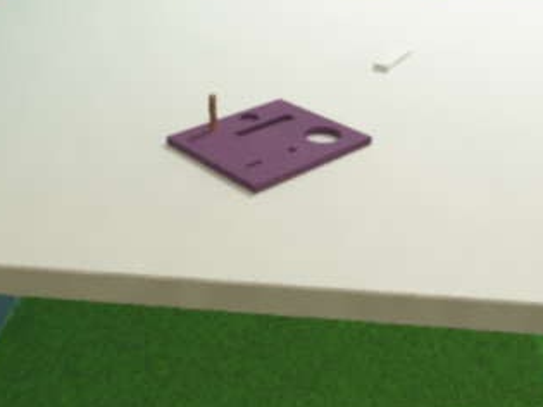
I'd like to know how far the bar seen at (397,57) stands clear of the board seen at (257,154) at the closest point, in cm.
18 cm

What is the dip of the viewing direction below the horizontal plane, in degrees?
30 deg

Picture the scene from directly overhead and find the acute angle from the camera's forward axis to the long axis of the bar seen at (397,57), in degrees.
30 deg

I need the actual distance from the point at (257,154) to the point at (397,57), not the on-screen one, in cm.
36 cm

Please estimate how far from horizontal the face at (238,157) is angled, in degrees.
0 deg

